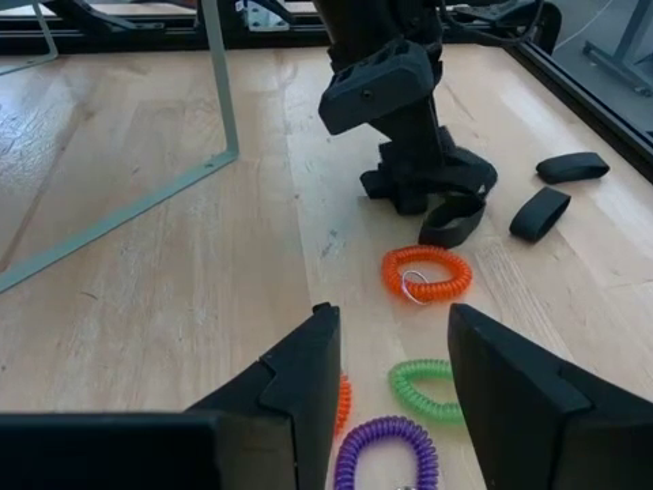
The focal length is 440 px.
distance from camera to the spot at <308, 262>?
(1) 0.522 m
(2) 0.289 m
2

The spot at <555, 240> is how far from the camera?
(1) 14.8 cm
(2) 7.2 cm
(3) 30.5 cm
3

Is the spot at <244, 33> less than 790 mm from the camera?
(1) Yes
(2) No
1

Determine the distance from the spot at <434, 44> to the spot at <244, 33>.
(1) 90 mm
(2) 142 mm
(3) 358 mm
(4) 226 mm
3

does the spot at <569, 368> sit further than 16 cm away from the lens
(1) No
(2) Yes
1

